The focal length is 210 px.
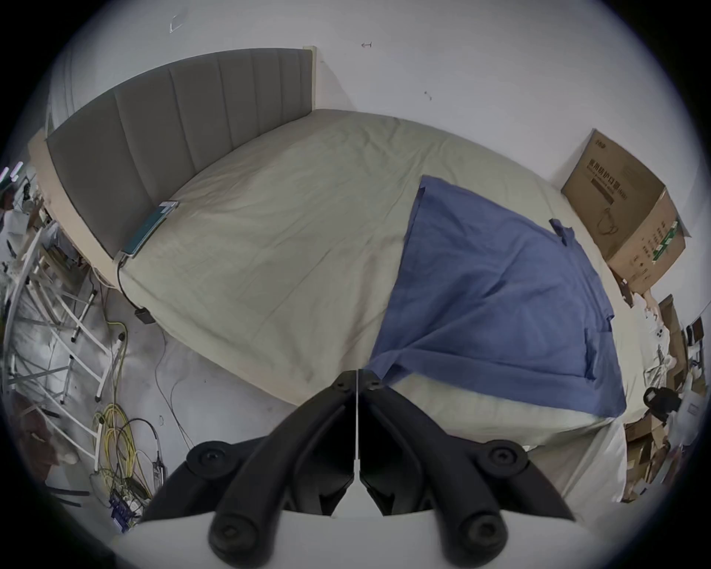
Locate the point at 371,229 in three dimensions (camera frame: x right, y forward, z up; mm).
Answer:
(25, 322, 88)

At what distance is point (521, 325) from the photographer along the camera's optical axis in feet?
0.819

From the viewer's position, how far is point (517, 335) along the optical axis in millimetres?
241

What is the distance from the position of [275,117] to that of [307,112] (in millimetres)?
261

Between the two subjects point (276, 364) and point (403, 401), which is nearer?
point (403, 401)

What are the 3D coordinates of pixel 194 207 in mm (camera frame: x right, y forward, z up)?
(-332, 333, 161)

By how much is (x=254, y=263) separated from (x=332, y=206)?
0.169m

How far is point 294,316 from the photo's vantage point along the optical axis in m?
0.229

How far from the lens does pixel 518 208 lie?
1.467 feet

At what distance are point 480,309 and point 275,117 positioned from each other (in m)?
0.915

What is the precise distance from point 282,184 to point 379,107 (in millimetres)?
856

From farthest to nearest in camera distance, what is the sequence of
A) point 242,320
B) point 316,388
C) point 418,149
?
point 418,149 → point 242,320 → point 316,388

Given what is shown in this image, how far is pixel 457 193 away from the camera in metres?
0.425

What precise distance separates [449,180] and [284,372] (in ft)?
1.770

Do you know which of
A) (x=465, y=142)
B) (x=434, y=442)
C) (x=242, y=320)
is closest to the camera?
(x=434, y=442)

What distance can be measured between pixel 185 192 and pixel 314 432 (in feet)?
1.891

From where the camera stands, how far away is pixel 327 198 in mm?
362

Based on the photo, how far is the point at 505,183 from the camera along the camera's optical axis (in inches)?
21.02

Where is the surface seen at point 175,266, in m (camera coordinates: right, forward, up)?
(-0.279, 0.248, 0.029)

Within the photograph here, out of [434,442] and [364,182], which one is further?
[364,182]

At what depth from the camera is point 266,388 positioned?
7.40 inches

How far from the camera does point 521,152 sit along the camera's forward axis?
2.381ft
